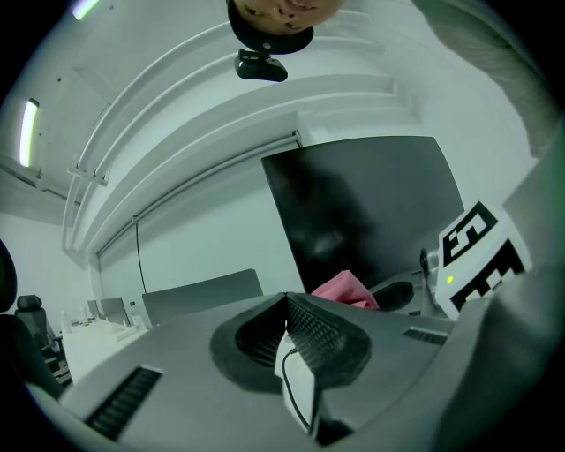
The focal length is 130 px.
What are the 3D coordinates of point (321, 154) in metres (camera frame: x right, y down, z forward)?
(0.074, -0.142, 0.244)

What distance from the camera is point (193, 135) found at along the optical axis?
0.728 m

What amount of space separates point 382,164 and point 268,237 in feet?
2.156

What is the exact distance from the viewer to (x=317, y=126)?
647 millimetres

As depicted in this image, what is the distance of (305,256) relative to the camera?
23.2 centimetres

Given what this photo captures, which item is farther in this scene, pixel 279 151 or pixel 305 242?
pixel 279 151

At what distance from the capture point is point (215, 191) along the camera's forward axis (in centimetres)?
87.1

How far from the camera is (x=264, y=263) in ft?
2.504

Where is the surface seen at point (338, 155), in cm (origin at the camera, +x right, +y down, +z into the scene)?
(11.0, -14.3, 24.4)

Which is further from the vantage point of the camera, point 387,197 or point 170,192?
point 170,192

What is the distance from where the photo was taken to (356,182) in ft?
0.790

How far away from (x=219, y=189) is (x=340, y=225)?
0.888m

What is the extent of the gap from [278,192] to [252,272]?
41.9 centimetres

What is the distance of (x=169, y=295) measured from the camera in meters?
0.533

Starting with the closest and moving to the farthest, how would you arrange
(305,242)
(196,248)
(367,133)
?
(305,242), (367,133), (196,248)

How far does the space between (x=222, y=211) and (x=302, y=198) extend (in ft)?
2.472

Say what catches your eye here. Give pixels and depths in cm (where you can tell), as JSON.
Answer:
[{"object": "monitor", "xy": [363, 212], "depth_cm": 23.6}, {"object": "cloth", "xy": [344, 290]}]

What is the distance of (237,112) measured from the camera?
703 mm
